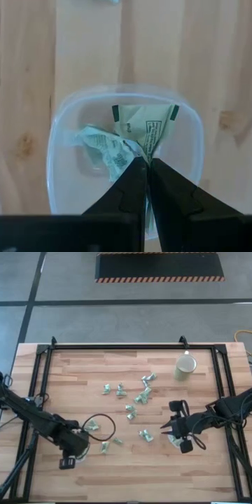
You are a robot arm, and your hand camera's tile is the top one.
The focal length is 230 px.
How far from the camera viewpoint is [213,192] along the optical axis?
206 millimetres

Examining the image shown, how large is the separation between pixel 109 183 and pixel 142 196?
4.41 inches

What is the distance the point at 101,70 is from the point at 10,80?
6.1 centimetres

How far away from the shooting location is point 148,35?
162 millimetres

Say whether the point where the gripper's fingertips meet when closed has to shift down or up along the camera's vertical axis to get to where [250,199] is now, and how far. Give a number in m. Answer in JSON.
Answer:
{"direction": "down", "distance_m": 0.052}

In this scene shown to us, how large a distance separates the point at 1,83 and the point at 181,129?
0.135 meters

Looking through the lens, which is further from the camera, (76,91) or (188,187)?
(76,91)

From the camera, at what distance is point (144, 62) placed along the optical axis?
166 millimetres

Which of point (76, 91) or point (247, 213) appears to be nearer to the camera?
point (76, 91)

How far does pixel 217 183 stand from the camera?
8.06 inches

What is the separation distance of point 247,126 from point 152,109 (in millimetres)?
135

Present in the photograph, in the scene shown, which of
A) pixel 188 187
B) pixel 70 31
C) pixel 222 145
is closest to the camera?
pixel 188 187

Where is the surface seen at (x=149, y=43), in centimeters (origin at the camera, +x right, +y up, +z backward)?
(1.7, 5.9, -16.3)

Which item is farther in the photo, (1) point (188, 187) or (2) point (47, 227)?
(1) point (188, 187)

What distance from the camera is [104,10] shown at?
152 mm

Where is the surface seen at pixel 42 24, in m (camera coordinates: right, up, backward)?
(-0.054, 0.065, -0.145)

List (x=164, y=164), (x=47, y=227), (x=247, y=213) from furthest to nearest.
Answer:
1. (x=247, y=213)
2. (x=164, y=164)
3. (x=47, y=227)

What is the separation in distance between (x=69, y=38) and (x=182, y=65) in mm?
84

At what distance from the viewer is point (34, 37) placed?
14.6 centimetres

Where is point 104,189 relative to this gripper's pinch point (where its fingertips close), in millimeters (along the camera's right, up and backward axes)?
(-28, -30, -69)

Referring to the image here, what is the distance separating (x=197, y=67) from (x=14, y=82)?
133 millimetres

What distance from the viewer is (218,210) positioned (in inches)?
2.37

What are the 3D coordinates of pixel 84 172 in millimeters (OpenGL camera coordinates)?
(-32, -35, -172)

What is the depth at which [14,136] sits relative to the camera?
156 mm

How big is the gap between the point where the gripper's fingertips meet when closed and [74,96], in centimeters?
8.0

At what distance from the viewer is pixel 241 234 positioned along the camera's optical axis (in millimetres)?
35

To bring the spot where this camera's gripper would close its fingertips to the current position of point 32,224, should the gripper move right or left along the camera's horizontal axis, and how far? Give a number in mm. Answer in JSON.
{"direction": "left", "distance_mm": 25}
